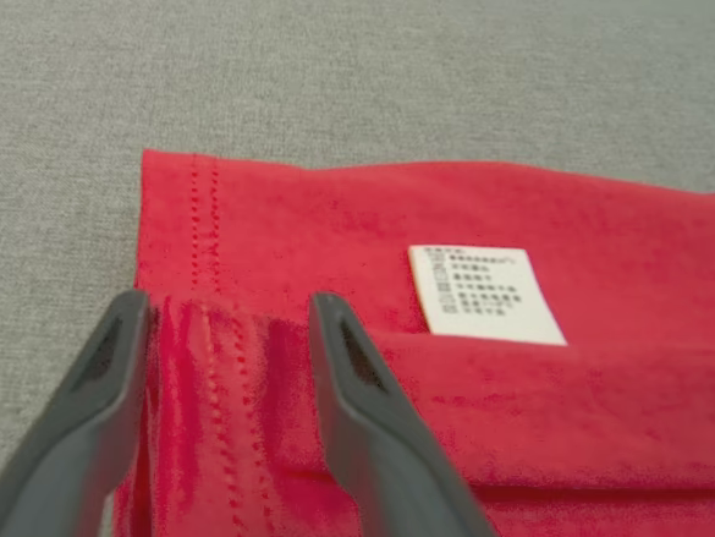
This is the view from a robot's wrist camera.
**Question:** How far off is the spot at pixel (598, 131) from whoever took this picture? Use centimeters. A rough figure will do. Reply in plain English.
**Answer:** Seen from the camera, the spot at pixel (598, 131) lies at a depth of 22 centimeters.

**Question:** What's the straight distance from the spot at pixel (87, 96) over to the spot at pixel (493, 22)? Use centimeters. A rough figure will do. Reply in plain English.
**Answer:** Measured point to point, the spot at pixel (87, 96) and the spot at pixel (493, 22) are 18 centimeters apart.

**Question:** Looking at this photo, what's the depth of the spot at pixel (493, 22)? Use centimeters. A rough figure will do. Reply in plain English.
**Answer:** The range from the camera to the spot at pixel (493, 22) is 28 centimeters.

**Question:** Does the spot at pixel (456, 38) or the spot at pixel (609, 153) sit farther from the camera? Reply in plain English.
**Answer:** Depth comparison of the spot at pixel (456, 38) and the spot at pixel (609, 153): the farther is the spot at pixel (456, 38).

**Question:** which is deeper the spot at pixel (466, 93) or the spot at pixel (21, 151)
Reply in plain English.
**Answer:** Comparing the spot at pixel (466, 93) with the spot at pixel (21, 151), the object at greater depth is the spot at pixel (466, 93).

